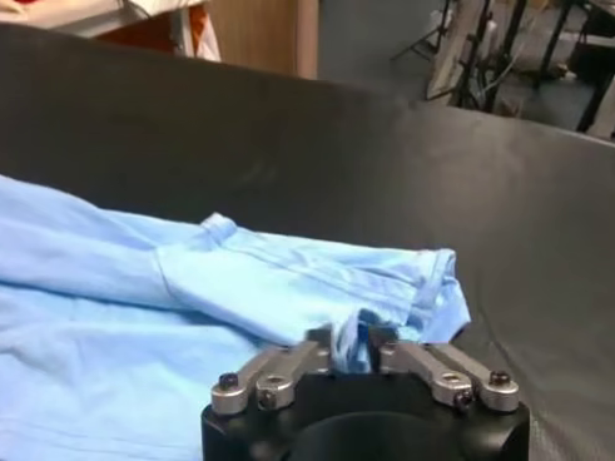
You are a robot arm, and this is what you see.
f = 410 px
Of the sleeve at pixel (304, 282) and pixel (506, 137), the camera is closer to the sleeve at pixel (304, 282).
